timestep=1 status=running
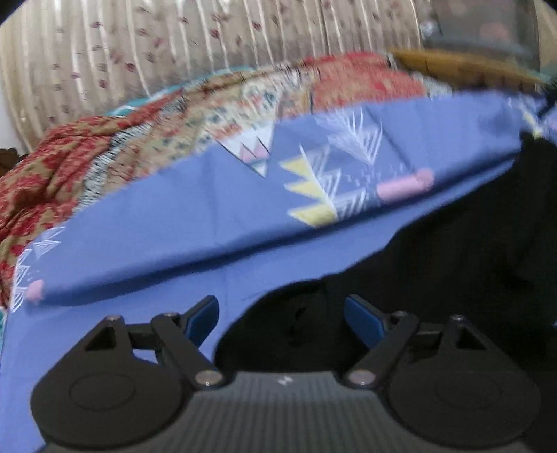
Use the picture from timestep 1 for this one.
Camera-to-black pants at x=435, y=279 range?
About 179mm
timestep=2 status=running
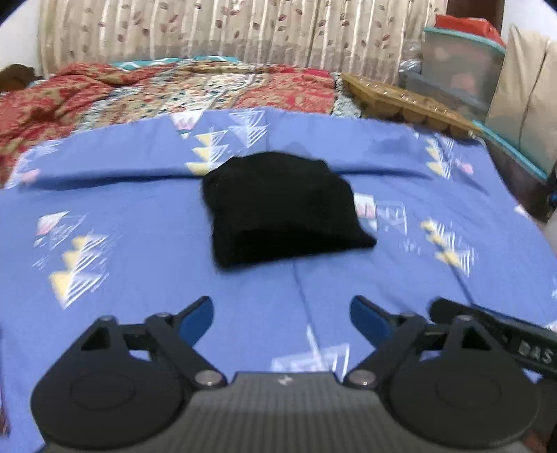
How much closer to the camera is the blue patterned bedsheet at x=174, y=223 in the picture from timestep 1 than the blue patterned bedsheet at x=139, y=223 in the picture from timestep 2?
77mm
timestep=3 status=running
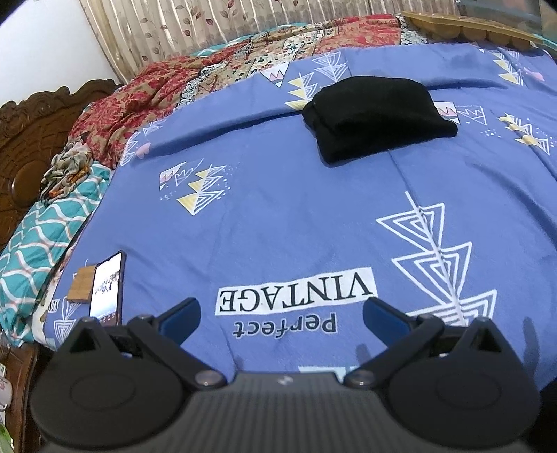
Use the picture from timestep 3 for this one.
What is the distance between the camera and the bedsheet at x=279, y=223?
About 309mm
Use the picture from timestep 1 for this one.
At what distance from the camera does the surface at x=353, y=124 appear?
About 302mm
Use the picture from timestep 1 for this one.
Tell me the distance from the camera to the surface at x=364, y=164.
About 282mm
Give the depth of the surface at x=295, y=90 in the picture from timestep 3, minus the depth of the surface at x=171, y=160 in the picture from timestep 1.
196mm
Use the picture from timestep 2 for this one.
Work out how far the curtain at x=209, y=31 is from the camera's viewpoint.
About 835mm
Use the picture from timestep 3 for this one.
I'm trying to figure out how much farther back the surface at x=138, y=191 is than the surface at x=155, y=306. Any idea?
About 241mm
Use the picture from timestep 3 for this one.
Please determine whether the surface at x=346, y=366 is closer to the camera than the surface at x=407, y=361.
No
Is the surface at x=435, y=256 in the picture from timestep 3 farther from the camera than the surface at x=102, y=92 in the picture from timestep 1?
No
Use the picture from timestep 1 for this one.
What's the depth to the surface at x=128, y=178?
About 336mm
